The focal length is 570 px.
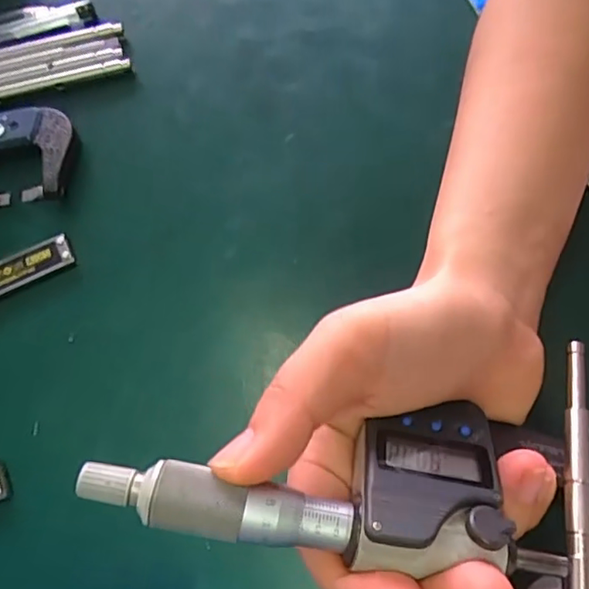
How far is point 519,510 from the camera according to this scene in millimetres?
160

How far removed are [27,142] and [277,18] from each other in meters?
0.14

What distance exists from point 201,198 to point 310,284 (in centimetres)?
7.0

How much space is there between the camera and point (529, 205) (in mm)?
201

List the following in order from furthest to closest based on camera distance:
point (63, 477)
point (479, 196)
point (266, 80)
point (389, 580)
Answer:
point (266, 80)
point (63, 477)
point (479, 196)
point (389, 580)

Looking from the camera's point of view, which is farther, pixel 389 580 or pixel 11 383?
pixel 11 383

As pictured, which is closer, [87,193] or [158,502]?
[158,502]

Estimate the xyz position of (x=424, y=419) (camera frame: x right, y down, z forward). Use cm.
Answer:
(4.2, 4.0, 17.5)

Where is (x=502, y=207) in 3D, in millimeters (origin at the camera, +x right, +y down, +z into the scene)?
(74, -30, 197)

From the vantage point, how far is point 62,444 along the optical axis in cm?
25.4

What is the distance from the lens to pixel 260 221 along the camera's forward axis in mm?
283

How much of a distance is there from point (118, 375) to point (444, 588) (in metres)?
0.17

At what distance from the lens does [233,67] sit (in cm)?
31.8

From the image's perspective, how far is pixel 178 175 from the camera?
0.30 metres

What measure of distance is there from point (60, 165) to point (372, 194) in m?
0.15

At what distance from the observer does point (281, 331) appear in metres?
0.27

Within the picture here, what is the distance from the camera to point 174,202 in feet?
0.95

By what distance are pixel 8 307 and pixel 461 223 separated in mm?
208

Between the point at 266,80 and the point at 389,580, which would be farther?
the point at 266,80

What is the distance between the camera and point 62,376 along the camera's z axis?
266mm

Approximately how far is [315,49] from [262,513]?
0.25m

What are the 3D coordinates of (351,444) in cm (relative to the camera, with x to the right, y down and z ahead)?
(1.9, 4.9, 18.0)

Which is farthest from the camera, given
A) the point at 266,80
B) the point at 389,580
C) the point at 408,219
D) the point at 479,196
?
the point at 266,80
